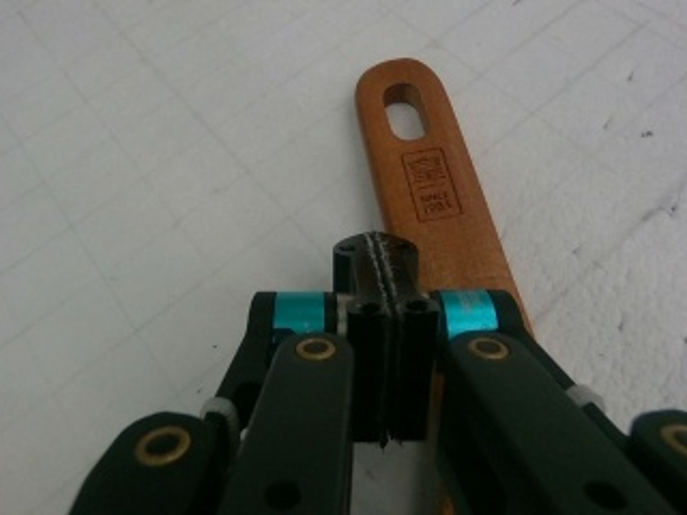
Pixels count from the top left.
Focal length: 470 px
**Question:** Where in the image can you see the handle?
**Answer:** (428,170)

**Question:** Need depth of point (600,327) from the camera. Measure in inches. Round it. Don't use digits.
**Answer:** four inches

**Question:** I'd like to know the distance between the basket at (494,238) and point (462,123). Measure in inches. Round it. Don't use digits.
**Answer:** no basket in this image

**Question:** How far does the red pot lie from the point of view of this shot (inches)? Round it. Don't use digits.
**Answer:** red pot not visible

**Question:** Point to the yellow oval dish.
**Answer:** yellow oval dish not found

